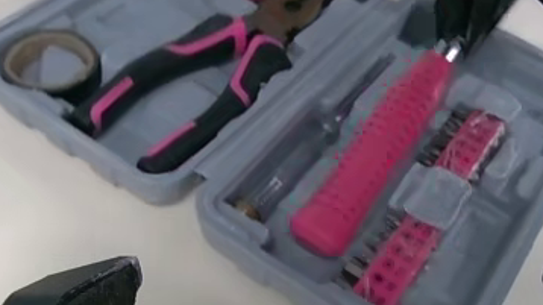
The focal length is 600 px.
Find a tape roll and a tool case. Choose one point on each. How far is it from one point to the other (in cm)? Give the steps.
Tape roll: at (25, 50), depth ≈ 27.4 cm
Tool case: at (129, 3), depth ≈ 30.3 cm
Difference across the image ≈ 5.2 cm
Depth difference = 30.3 - 27.4 = 2.9 cm
Straight-line distance = sqrt(difference across the image^2 + depth difference^2) = sqrt(5.2^2 + 2.9^2) = 6.0 cm
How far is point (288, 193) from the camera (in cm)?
25.1
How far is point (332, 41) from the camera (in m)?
0.298
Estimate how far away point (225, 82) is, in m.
0.281
